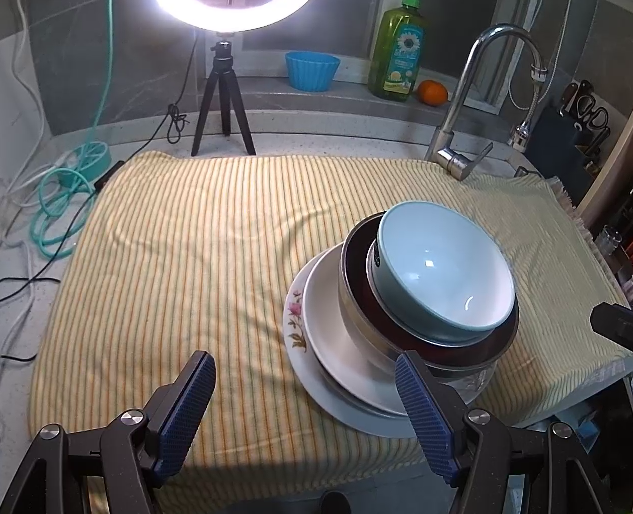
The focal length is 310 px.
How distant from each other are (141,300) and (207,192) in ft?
0.581

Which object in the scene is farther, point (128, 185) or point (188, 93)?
point (188, 93)

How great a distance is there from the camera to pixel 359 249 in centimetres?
21.7

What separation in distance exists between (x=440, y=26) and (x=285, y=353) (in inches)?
32.45

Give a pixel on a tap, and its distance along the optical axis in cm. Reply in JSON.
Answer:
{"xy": [458, 165], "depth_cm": 48.3}

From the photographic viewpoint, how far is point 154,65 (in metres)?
0.438

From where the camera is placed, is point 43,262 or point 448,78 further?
point 448,78

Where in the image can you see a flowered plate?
(297,316)

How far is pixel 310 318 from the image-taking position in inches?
9.19

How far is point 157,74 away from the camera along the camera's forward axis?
45.4cm

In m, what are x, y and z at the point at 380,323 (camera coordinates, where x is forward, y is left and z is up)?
(0.176, -0.038, -0.038)

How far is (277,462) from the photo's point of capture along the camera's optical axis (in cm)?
20.3

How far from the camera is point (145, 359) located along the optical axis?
0.781 ft

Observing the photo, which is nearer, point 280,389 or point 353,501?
point 280,389

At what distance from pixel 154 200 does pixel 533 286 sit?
545 mm

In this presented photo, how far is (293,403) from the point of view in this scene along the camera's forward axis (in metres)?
0.236

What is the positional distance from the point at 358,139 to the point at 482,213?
0.991ft

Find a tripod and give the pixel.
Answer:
[224, 104]

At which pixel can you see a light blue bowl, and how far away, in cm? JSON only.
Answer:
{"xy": [445, 274], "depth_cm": 19.6}

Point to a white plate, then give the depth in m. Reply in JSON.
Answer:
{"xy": [327, 336], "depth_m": 0.238}

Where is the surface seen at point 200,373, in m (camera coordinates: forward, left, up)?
(0.096, 0.040, -0.040)

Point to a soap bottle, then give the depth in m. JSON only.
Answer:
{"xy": [400, 55], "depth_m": 0.511}

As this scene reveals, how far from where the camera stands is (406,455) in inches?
9.29
